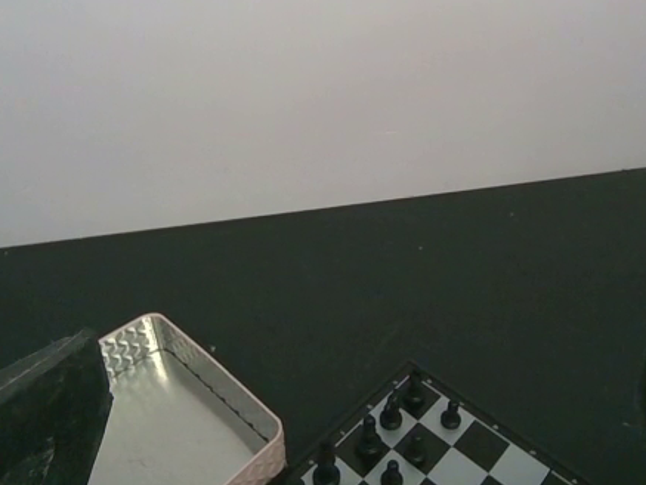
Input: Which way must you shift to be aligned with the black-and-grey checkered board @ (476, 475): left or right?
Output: right
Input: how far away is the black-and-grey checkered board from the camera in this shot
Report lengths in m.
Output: 0.408
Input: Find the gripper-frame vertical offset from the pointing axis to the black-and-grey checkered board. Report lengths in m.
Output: 0.297 down
